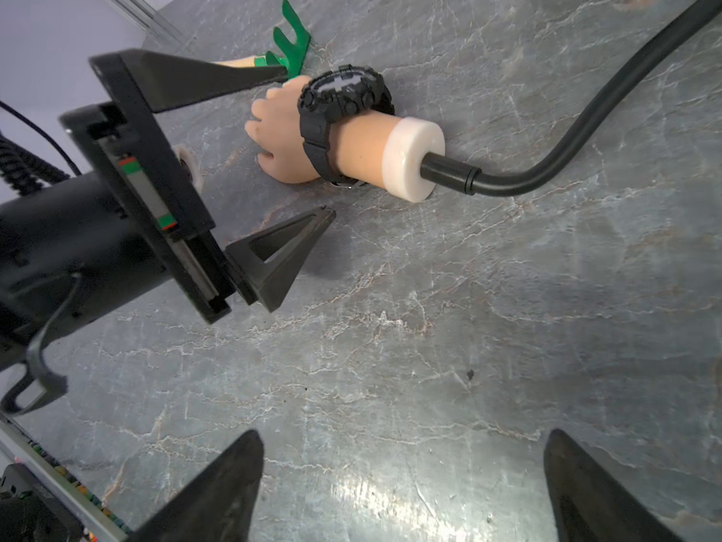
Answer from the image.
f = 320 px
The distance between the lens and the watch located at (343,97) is 20.6 cm.
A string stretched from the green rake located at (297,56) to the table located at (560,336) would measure 35.5 cm.
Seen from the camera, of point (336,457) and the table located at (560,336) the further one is point (336,457).
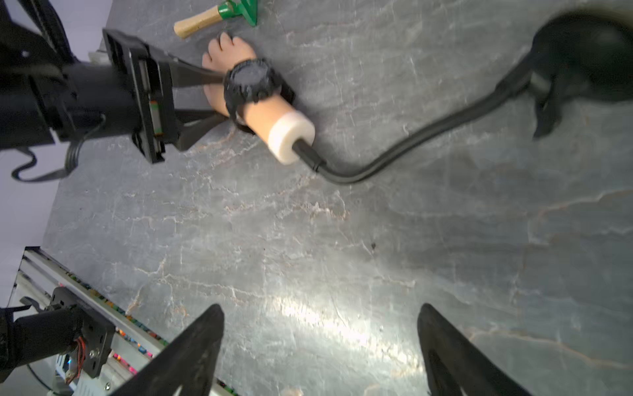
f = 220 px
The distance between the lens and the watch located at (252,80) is 22.5 cm.
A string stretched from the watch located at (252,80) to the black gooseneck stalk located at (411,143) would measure 16.7 cm.
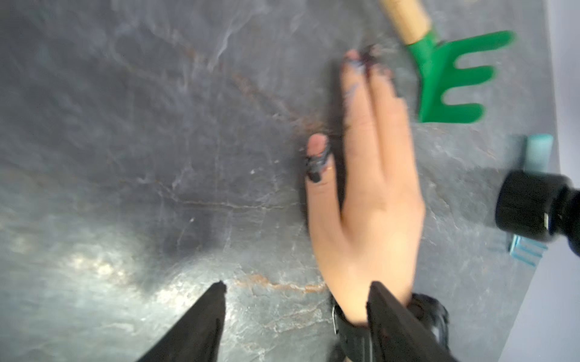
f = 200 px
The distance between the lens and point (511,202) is 28.7 cm.
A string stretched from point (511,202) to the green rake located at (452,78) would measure 24.0 cm.
